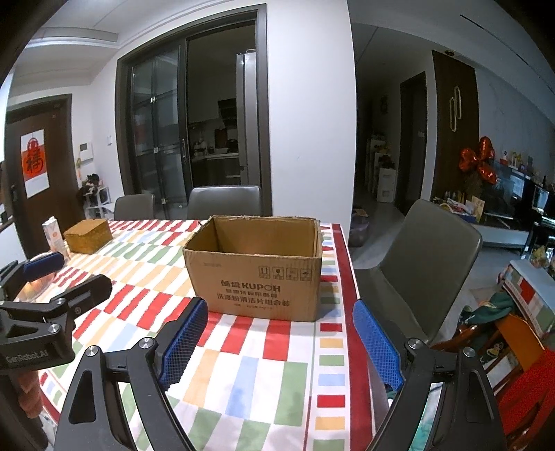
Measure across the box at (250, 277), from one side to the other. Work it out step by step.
True size: about 20.2 cm
Edge pixels: (249, 316), (254, 216)
Size in the image = sqrt((254 - 249)^2 + (316 - 216)^2) = 100 px
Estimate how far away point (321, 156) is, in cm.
137.0
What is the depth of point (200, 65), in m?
2.484
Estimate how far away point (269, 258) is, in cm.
31.3
